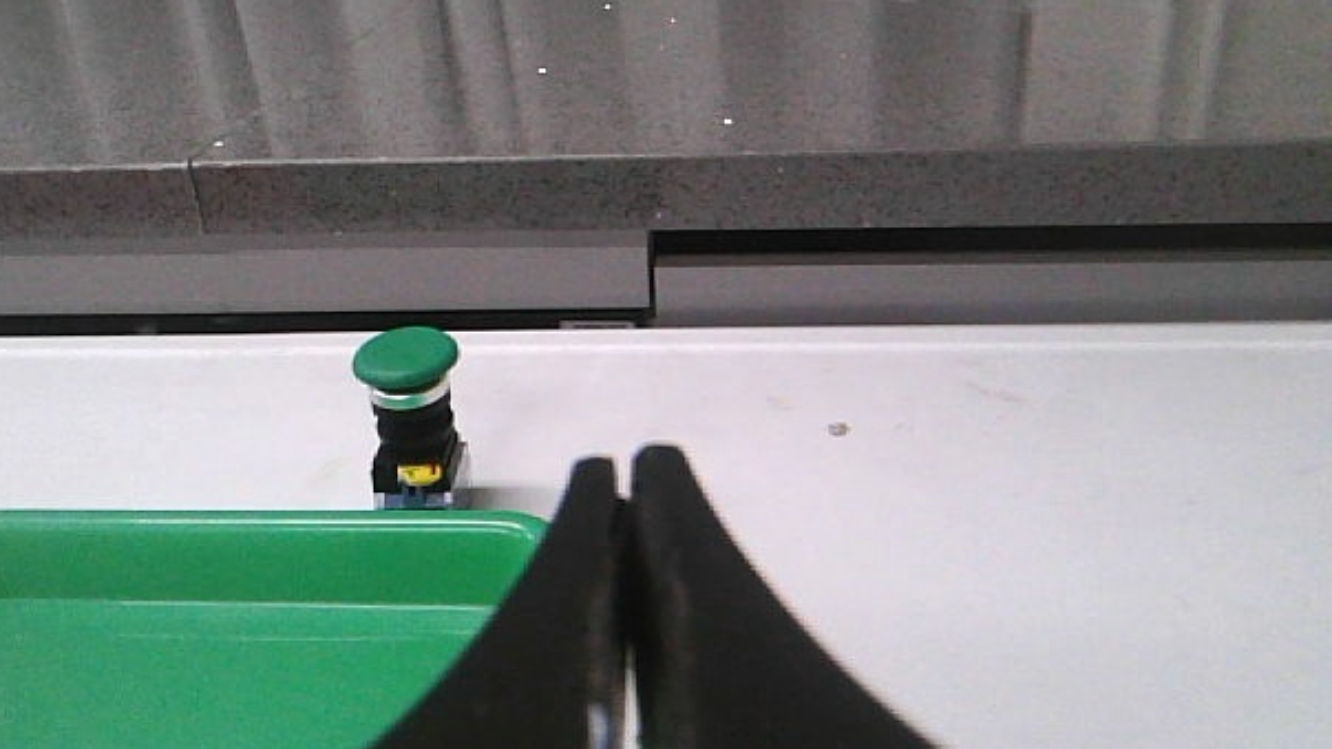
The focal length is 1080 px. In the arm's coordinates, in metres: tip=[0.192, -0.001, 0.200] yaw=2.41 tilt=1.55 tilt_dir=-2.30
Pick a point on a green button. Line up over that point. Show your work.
Green button: pixel (409, 416)
Spot straight below the gripper: below the image
Error right in the image ≈ -0.087 m
Error up in the image ≈ 0.245 m
Image right, in the arm's axes = (cos(yaw), sin(yaw)) = (cos(2.41), sin(2.41)) = (-0.744, 0.668)
Image up, in the arm's axes = (-sin(yaw), cos(yaw)) = (-0.668, -0.744)
Move = error right * image right + error up * image up = -0.087 * (-0.744, 0.668) + 0.245 * (-0.668, -0.744) = (-0.099, -0.240) m
New position = tip + move = (0.192, -0.001) + (-0.099, -0.240) = (0.093, -0.241) m
Length of the move = sqrt((-0.099)^2 + (-0.240)^2) = 0.260 m
Lined up before moving (within 0.02 m)? 0.260 >= 0.02, so no
